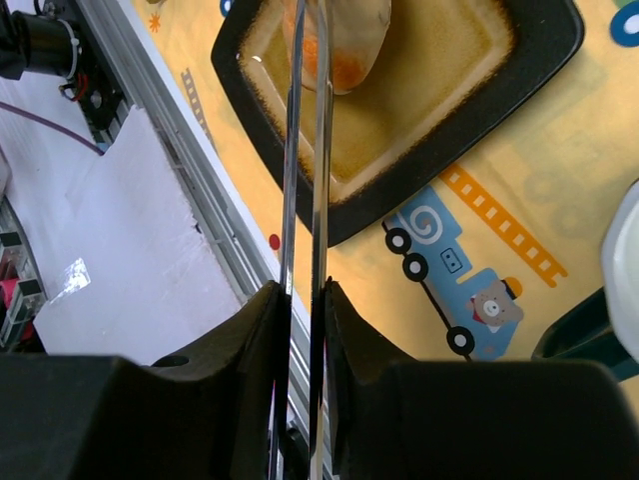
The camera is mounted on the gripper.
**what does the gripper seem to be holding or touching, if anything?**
a pale rounded thing with an orange patch

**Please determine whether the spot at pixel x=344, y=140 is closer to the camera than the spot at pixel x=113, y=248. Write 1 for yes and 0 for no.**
1

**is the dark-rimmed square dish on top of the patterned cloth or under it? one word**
on

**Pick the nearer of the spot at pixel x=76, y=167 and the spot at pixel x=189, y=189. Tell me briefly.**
The spot at pixel x=189, y=189 is in front.

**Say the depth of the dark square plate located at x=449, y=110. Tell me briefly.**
That's 22.0 cm.

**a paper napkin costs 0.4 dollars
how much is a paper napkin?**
0.4 dollars

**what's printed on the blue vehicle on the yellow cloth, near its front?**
a bear face

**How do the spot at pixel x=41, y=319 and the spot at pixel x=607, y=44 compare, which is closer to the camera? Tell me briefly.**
The spot at pixel x=607, y=44 is in front.

